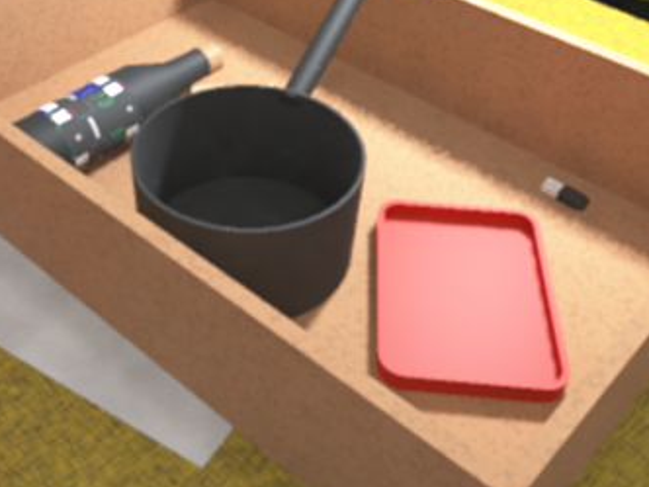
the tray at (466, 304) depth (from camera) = 26.7in.
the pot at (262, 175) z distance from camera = 30.0in.
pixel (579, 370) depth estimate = 25.4in.
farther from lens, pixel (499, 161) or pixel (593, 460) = Pixel (499, 161).
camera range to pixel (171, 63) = 31.5in.
